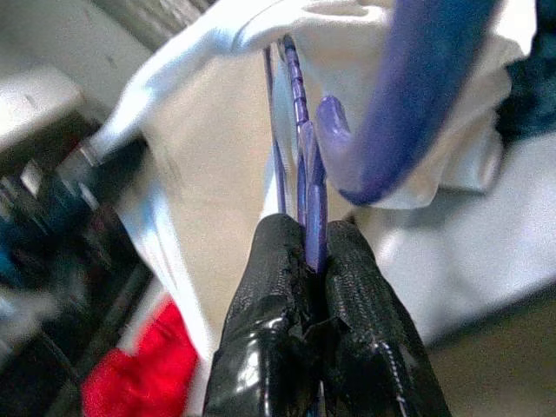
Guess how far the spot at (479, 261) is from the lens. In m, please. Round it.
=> 0.22 m.
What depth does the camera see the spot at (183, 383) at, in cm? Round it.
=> 44 cm.
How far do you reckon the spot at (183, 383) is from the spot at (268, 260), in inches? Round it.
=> 18 in.
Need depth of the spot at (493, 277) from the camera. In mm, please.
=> 202 mm.
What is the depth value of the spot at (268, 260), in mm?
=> 69 mm.
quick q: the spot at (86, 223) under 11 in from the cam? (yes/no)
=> Yes.
